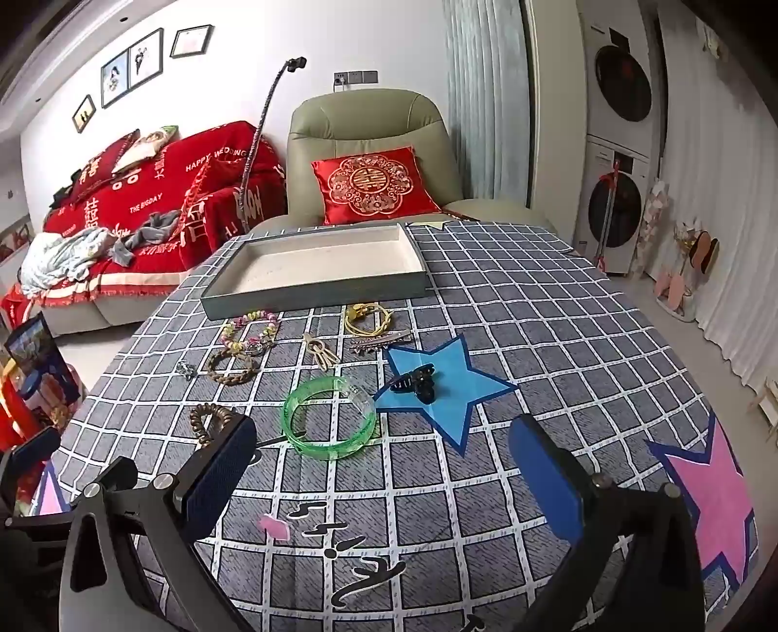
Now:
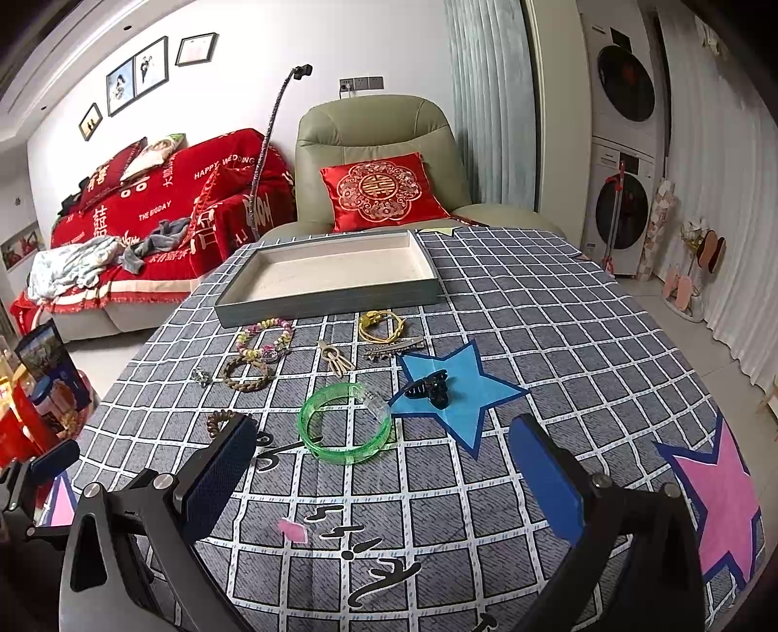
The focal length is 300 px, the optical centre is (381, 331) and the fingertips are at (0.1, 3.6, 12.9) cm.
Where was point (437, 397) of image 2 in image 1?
[423, 392]
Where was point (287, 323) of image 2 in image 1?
[273, 315]
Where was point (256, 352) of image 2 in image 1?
[241, 344]
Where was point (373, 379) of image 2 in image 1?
[358, 373]
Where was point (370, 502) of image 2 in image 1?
[353, 499]
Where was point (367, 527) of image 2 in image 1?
[350, 524]
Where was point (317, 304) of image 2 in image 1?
[304, 296]
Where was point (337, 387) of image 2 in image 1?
[321, 380]
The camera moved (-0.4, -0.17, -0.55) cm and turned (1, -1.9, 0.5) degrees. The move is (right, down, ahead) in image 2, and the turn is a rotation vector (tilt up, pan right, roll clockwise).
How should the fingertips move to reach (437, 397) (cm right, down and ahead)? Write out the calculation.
Same point in image 1: (423, 392)
Lens distortion: small
Corrected for the turn = (423, 392) rotated by (-1, 1.9, -0.5) degrees = (434, 397)
Disparity in x = 434 − 437 = -3 px, too small to triangulate
Estimated depth ≈ 24.3 cm
Right of the camera ≈ 4.7 cm
Down from the camera ≈ 5.5 cm
From the fingertips = (right, down, depth) − fingertips = (4.7, 5.5, 24.3) − (0.1, 3.6, 12.9) = (4.6, 1.9, 11.4) cm
Between the fingers? no
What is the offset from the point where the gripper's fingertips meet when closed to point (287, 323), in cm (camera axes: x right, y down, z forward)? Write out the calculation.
Same point in image 1: (273, 315)
Lens distortion: small
Corrected for the turn = (273, 315) rotated by (-1, 1.9, -0.5) degrees = (284, 321)
Disparity in x = 284 − 287 = -3 px, too small to triangulate
Estimated depth ≈ 35.1 cm
Right of the camera ≈ -11.4 cm
Down from the camera ≈ -1.0 cm
From the fingertips = (right, down, depth) − fingertips = (-11.4, -1.0, 35.1) − (0.1, 3.6, 12.9) = (-11.5, -4.6, 22.2) cm
Between the fingers? no
